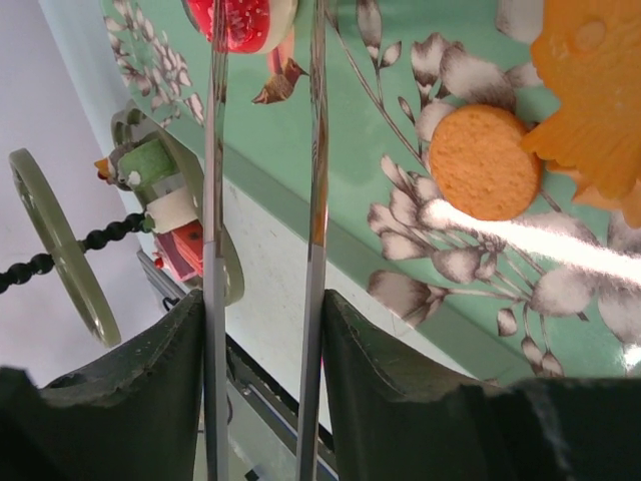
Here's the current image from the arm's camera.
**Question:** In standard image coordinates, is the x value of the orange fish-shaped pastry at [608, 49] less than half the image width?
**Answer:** no

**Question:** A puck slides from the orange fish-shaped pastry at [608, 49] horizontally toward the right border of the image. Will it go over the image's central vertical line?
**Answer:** no

